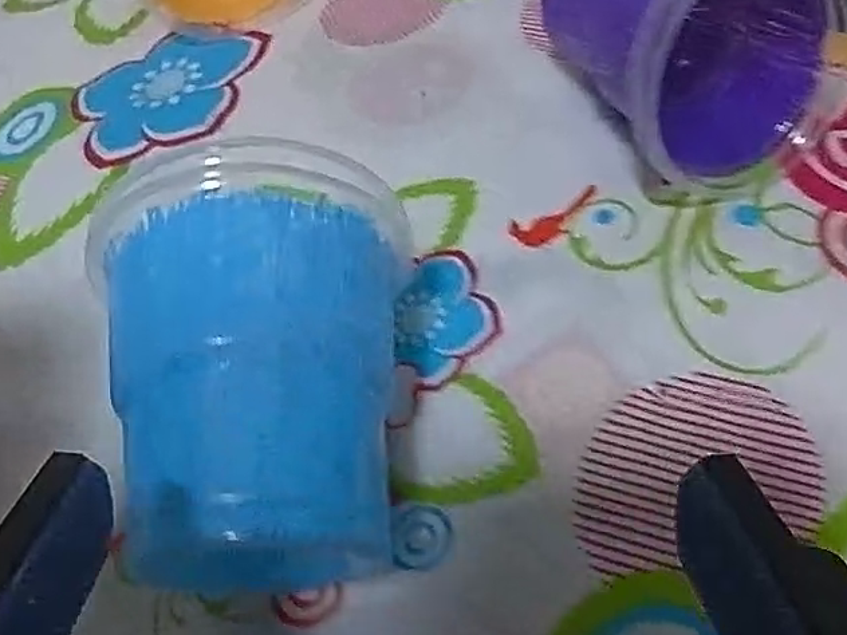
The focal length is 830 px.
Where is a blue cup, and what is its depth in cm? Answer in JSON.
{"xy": [252, 374], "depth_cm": 14.3}
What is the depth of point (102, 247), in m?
0.173
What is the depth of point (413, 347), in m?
0.213
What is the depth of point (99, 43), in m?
0.367
